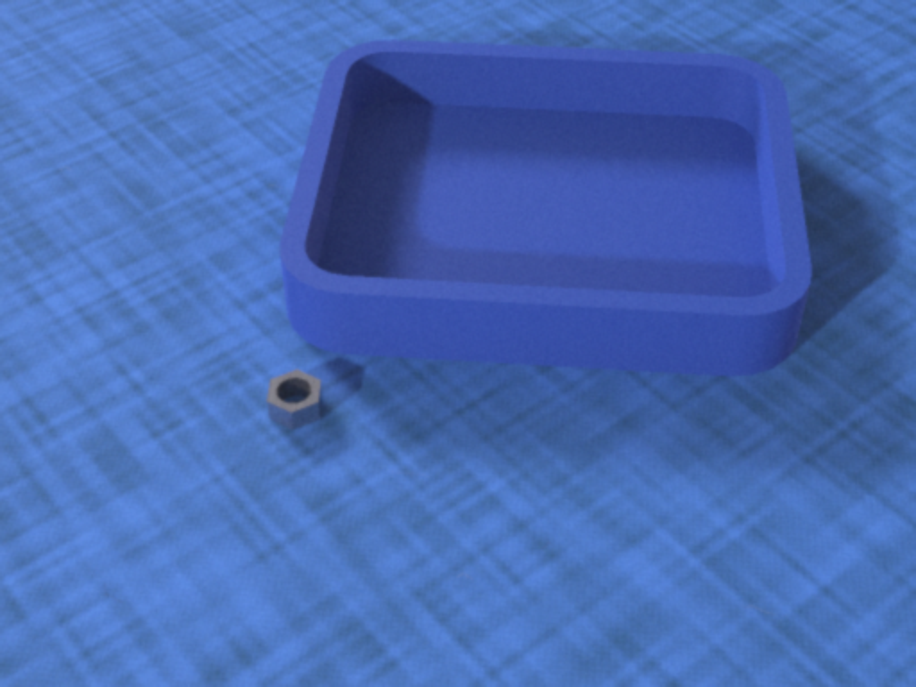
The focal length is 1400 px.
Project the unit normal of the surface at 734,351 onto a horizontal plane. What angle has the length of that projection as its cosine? 0 degrees
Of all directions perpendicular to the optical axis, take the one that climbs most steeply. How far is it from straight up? 45 degrees
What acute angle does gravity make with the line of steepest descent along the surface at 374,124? 90 degrees
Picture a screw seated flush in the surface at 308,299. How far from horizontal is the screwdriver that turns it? 0 degrees
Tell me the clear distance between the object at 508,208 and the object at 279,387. 15 mm
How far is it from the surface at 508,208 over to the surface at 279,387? 95 mm
